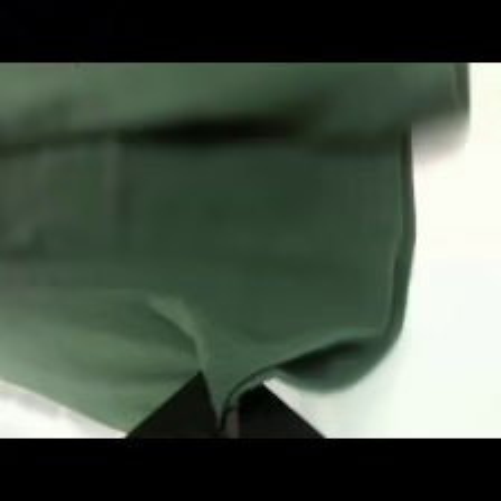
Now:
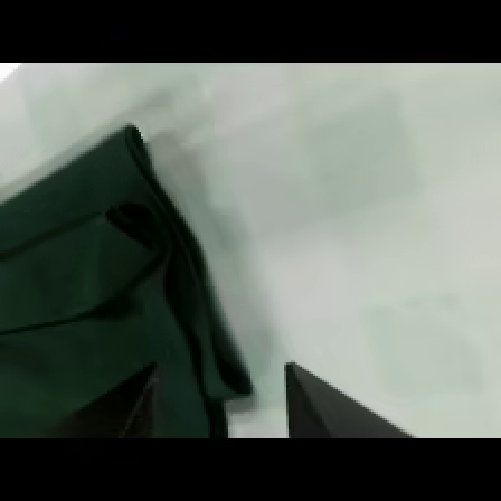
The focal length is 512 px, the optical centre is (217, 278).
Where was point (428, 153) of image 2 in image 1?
out of view
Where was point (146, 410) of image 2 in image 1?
on the gripper
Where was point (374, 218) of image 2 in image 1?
out of view
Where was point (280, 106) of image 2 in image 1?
out of view
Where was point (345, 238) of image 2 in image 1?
out of view
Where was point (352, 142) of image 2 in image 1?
out of view
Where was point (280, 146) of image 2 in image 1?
out of view
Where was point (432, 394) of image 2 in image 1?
out of view
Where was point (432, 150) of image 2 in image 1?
out of view
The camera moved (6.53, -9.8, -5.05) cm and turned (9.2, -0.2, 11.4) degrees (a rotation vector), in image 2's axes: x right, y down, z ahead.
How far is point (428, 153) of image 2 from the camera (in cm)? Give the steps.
Same point in image 1: out of view, so can't triangulate
Estimated depth ≈ 19.2 cm
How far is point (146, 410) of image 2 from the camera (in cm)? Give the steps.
Same point in image 1: it moves with the camera, so can't triangulate
Estimated depth ≈ 17.3 cm
